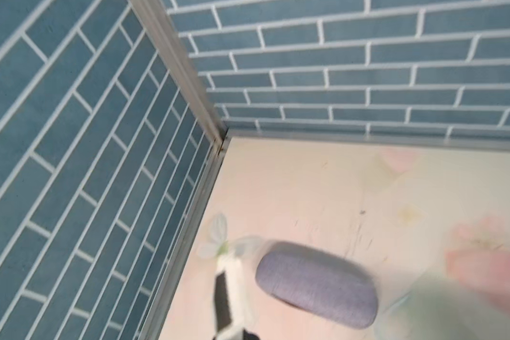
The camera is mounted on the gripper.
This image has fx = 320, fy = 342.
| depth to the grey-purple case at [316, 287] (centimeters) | 42.7 |
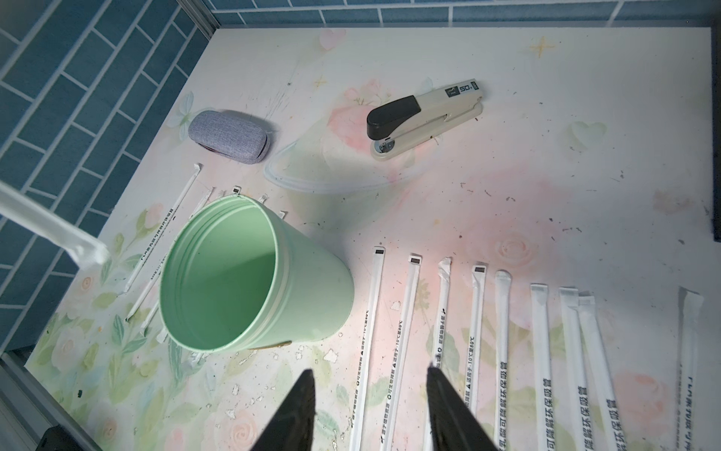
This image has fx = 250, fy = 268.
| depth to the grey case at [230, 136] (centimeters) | 40.6 |
